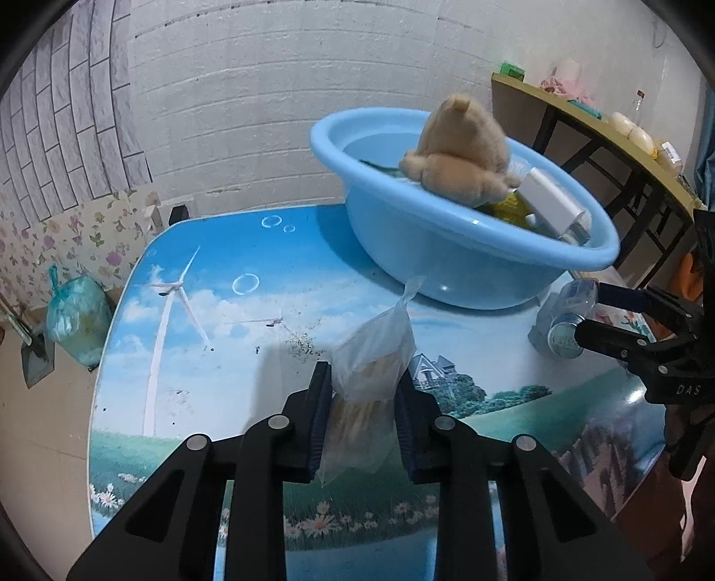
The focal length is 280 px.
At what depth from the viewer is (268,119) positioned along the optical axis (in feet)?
1.64

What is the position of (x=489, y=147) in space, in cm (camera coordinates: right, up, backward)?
(5.2, 6.0, -8.8)

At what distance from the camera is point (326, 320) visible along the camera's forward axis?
0.585 ft

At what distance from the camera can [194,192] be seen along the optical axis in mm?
578

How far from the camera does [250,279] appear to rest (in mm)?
195

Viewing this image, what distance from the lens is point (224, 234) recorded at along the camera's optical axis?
0.748ft

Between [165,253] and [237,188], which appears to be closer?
[165,253]

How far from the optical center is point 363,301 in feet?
0.63

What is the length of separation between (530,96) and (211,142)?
88.8 cm

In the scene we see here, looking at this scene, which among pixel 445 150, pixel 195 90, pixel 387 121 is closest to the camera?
pixel 445 150

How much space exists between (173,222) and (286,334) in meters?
0.61

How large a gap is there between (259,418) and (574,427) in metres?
0.21

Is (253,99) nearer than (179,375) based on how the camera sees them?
No

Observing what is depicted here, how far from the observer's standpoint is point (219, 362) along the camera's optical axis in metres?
0.15

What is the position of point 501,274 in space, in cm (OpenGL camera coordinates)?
(8.0, 1.4, -13.8)

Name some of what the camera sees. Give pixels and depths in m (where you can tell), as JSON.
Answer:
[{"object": "dark-framed side table", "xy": [603, 133]}, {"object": "blue basin", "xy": [447, 264], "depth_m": 0.148}, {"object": "tied green bag", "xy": [77, 317]}]

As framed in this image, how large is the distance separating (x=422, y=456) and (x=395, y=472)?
0.07 m

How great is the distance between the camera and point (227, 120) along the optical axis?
468 mm
